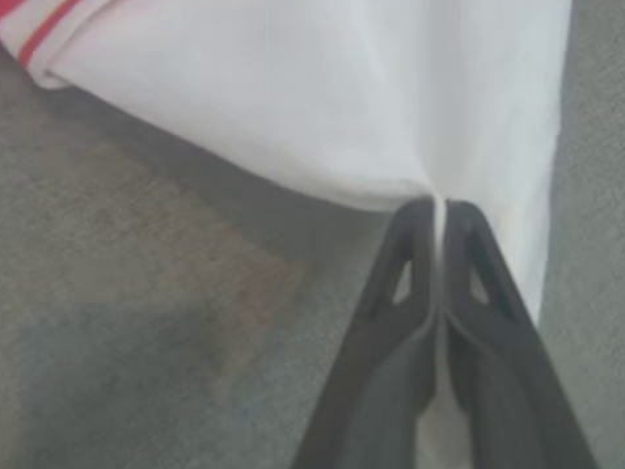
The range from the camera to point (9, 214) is 6 in.
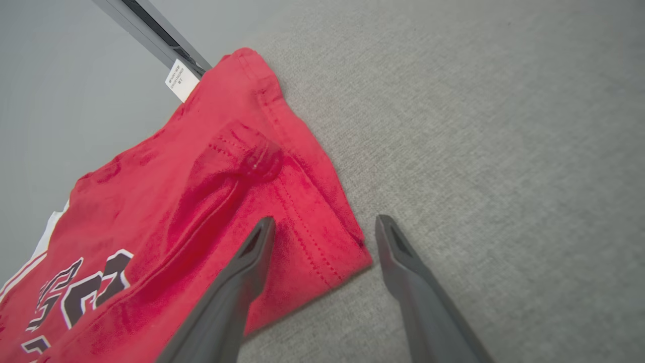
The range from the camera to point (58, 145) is 21 in.
